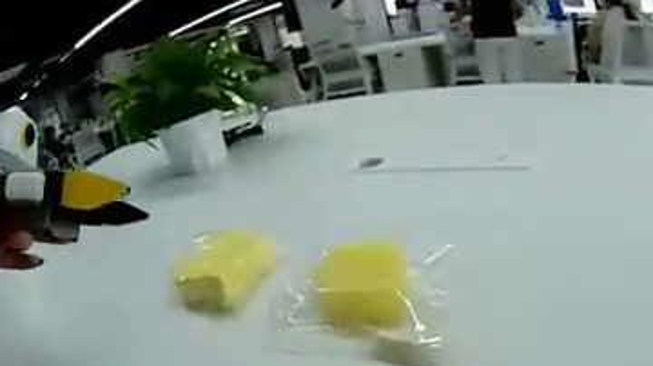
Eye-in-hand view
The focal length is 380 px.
> So if the rectangular block located at (224, 267) were to go to where the wrapped block located at (361, 285) is, what's that move in the camera's left/right, up/down and forward/back? I need it in inches. Count right and down and forward as positive. Format: JSON
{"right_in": 4.9, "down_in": 0.3, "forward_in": -3.1}
> Going from the wrapped block located at (361, 285) to the potted plant located at (189, 100), what are the camera-frame left/right, up/down and forward/back distances? I need it in inches. Count right and down and forward as positive. Format: JSON
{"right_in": -11.7, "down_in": -13.2, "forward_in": 18.7}
> Compared with 2 in, is the rectangular block located at (224, 267) narrower? Format: JSON
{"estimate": false}
